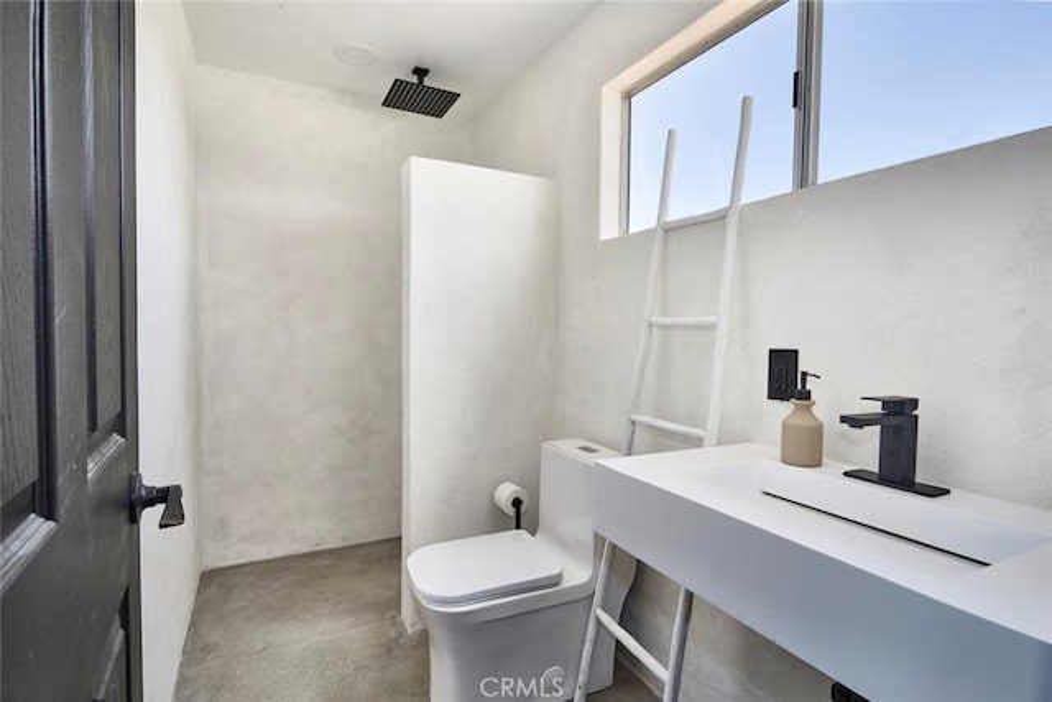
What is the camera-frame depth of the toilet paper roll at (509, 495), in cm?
214.1
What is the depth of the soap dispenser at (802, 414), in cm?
118.6
